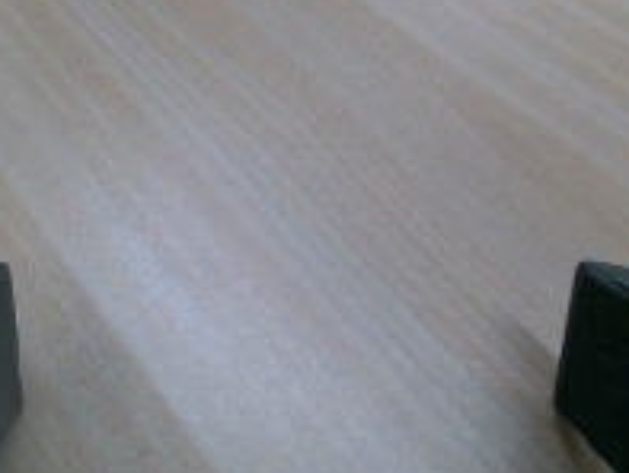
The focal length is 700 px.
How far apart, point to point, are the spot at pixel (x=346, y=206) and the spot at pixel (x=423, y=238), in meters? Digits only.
0.014
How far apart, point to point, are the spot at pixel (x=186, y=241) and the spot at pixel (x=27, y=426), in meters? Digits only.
0.038
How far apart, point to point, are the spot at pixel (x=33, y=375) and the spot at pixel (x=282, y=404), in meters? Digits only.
0.038
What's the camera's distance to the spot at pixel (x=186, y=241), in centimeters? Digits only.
11.4
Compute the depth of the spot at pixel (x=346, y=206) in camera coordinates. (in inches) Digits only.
4.8
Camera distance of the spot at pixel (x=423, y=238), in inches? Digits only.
4.7
